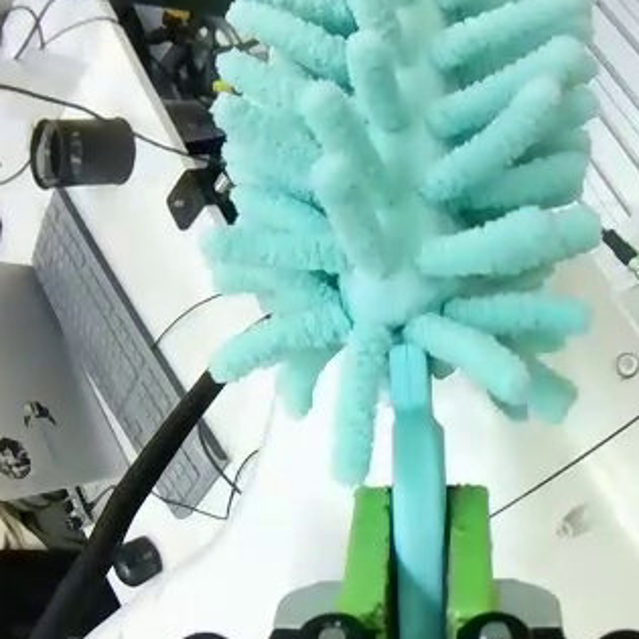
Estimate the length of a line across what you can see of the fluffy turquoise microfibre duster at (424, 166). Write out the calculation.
True span ≈ 6.3 cm
Edges: (228, 166), (587, 166)
Apparent span = 587 - 228 = 359 px
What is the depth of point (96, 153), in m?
0.761
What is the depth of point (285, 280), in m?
0.124
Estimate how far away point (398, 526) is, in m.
0.124
